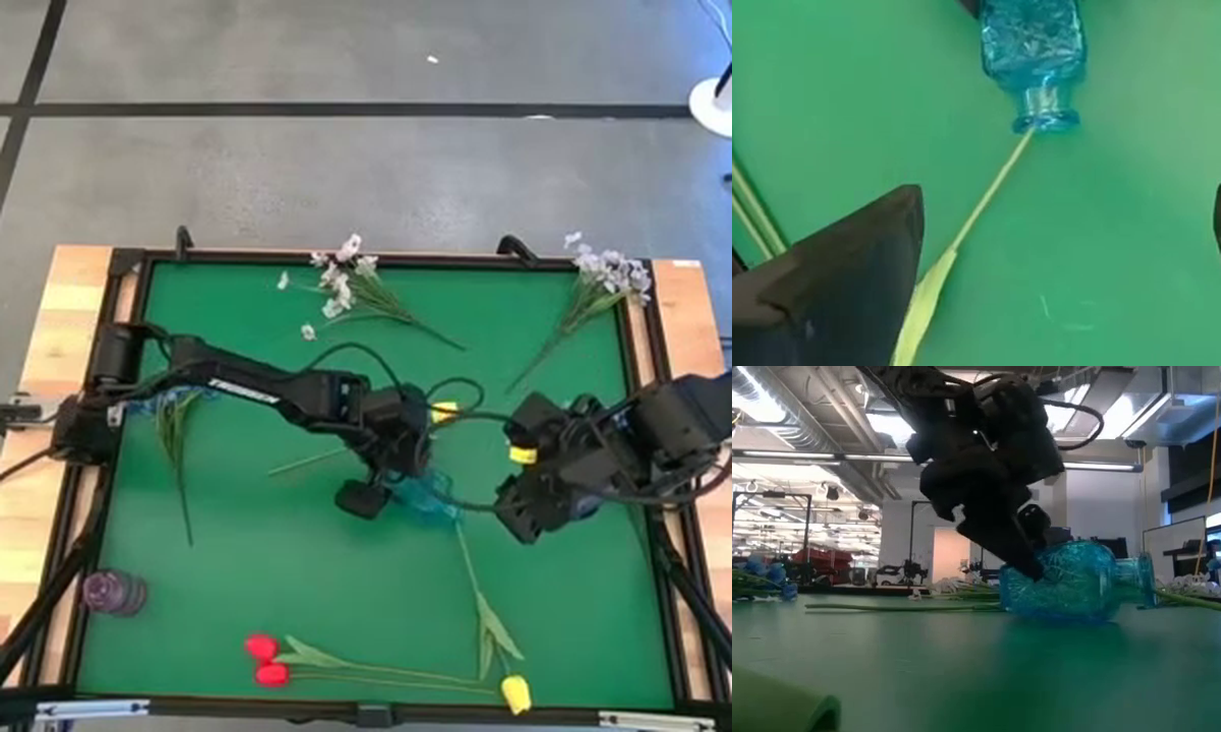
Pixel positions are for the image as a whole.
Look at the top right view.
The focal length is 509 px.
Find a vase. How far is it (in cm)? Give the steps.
Location: (1032, 37)
Edge pixels: (981, 43), (1084, 38)
Span in pixels = √((1084 − 981)² + (43 − 38)²) = 103 px
Physical span ≈ 7.1 cm
Depth = focal length × physical span ÷ span in pixels = 509 × 7.1 ÷ 103 = 35.1 cm
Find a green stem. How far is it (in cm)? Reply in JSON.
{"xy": [974, 216], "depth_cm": 39.0}
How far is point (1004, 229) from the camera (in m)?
0.389
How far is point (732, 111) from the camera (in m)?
0.417
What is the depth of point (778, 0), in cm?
41.5
